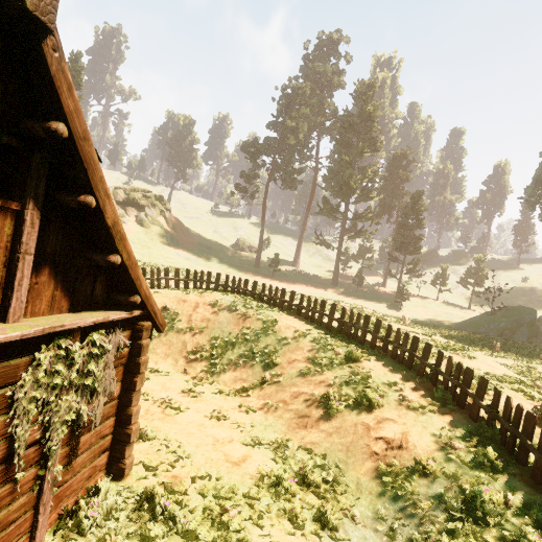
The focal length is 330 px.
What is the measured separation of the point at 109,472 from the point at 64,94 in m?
7.27

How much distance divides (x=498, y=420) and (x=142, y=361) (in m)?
8.97

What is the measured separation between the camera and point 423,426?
9.47 meters

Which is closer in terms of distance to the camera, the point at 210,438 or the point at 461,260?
the point at 210,438

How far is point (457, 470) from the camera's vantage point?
781 centimetres

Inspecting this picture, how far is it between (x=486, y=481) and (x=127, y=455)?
782cm

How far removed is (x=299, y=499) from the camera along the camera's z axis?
304 inches

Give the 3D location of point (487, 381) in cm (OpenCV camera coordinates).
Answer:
(609, 311, 940)

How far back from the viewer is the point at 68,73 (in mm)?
4272

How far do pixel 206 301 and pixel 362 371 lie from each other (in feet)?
29.7

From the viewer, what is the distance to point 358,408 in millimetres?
10553

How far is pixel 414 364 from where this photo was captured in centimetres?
1283

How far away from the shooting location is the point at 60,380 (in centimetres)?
524

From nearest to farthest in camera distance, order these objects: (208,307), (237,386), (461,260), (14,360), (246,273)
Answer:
(14,360), (237,386), (208,307), (246,273), (461,260)

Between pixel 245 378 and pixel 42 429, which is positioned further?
pixel 245 378

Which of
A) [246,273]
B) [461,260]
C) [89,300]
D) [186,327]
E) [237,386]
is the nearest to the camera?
[89,300]

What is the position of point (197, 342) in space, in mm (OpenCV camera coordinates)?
(-3432, 3315, 15778)

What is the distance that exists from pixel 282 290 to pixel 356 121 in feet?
151

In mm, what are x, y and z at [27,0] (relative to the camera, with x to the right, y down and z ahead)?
(-2444, -2720, 3341)

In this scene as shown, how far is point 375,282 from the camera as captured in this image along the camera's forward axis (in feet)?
208

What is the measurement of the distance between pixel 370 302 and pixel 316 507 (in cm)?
3999

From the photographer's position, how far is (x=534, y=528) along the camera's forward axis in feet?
19.8

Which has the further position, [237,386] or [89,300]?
[237,386]
